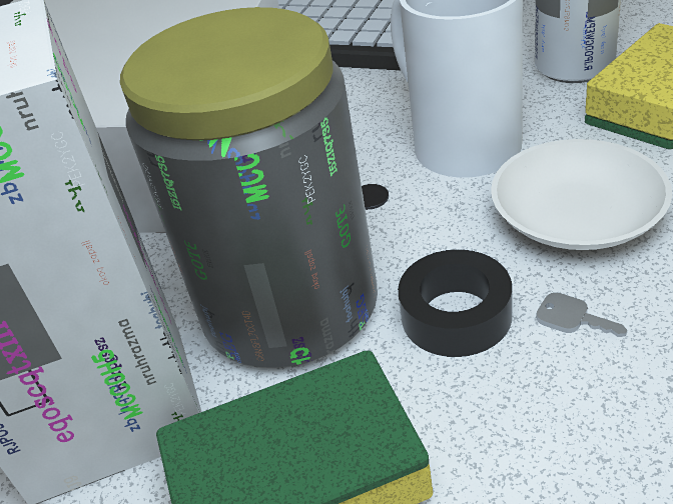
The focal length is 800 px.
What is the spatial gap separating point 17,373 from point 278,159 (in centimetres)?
12.2

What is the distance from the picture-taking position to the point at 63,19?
0.536 meters

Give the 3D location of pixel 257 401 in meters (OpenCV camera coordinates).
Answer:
(-0.032, 0.061, 0.323)

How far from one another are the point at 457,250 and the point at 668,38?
0.223m

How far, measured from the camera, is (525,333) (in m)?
0.365

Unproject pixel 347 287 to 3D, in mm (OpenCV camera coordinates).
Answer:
(5, 16, 353)

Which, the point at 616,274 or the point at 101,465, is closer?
the point at 101,465

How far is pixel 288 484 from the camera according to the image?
291mm

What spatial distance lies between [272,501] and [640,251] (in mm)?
224

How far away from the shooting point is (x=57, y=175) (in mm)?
251

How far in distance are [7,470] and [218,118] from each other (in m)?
0.164

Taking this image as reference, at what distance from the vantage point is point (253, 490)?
0.292 meters

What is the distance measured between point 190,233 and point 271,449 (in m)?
0.091

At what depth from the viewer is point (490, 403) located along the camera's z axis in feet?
1.111

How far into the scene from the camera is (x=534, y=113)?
50.2 cm

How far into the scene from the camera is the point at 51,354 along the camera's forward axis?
0.955 ft

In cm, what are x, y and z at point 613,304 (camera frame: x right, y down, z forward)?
(13.0, 2.5, 37.0)

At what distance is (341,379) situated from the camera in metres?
0.325

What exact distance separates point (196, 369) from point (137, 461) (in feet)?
0.179
